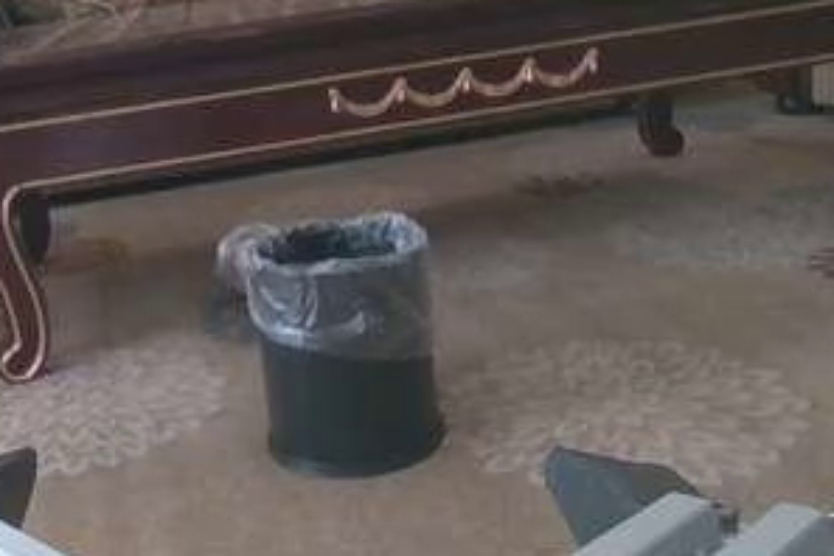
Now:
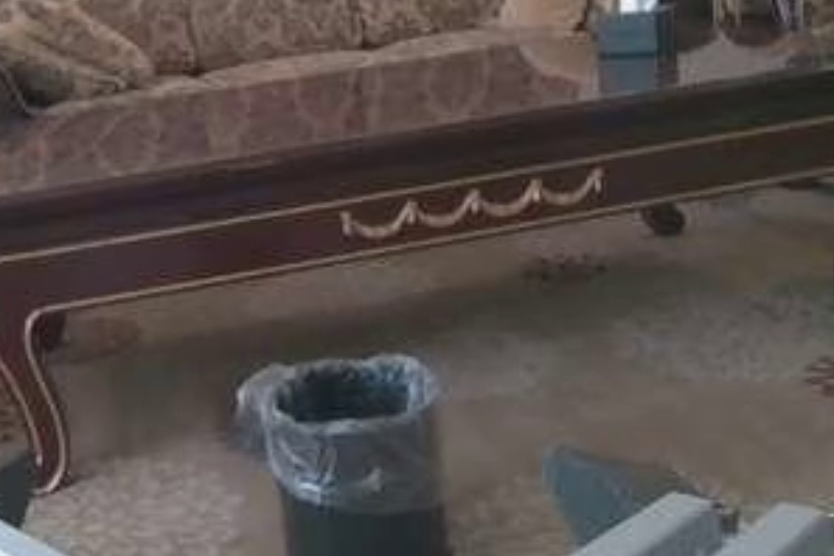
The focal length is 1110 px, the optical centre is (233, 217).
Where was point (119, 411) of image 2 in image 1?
[103, 312]
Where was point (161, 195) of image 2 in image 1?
[143, 65]
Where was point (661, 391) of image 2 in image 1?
[658, 280]
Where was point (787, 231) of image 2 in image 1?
[788, 148]
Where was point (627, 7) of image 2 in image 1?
out of view
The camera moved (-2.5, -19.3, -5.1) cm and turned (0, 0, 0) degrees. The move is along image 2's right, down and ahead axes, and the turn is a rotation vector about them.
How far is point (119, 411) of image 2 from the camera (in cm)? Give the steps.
In image 1: (103, 312)
Lens distortion: small
Corrected for the turn = (103, 312) rotated by (0, 0, 0) degrees = (103, 312)
Shift in y = 312 − 411 = -99 px
Pixels from centre = 312 − 217 = 95 px
Depth = (focal length × move down − pixels from centre × move ahead) / shift = (1110 × (-19.3) − 95 × (-5.1)) / (-99) = (-21423 − (-484.5)) / (-99) = -20938.5 / (-99) = 211.5 cm
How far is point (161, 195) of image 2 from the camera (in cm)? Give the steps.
In image 1: (143, 65)
Lens distortion: small
Corrected for the turn = (143, 65) rotated by (0, 0, 0) degrees = (143, 65)
Shift in y = 65 − 195 = -130 px
Pixels from centre = 65 − 217 = -152 px
Depth = (focal length × move down − pixels from centre × move ahead) / shift = (1110 × (-19.3) − (-152) × (-5.1)) / (-130) = (-21423 − 775.2) / (-130) = -22198.2 / (-130) = 170.8 cm
